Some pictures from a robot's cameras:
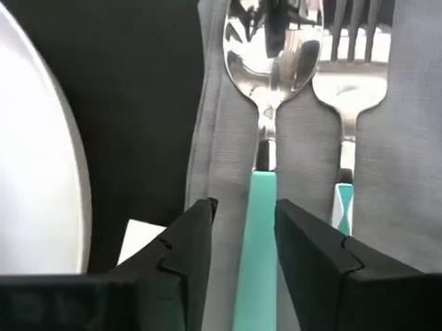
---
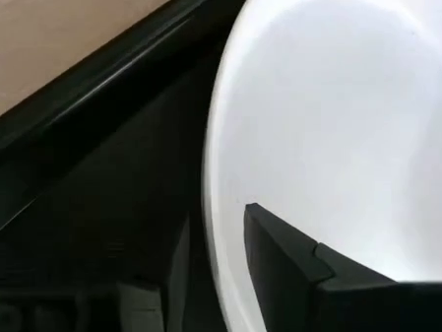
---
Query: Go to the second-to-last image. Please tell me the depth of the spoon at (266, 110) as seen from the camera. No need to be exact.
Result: ~129 mm
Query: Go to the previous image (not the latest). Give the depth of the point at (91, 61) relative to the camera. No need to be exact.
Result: ~145 mm
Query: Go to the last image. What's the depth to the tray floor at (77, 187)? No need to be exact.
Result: ~102 mm
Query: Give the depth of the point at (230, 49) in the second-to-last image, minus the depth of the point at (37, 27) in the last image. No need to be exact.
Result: 28 mm
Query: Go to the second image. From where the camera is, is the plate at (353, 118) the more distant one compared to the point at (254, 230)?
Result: yep
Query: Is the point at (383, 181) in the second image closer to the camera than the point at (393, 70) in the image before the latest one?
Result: nope
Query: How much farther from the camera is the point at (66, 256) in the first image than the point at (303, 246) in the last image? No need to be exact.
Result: 64 mm
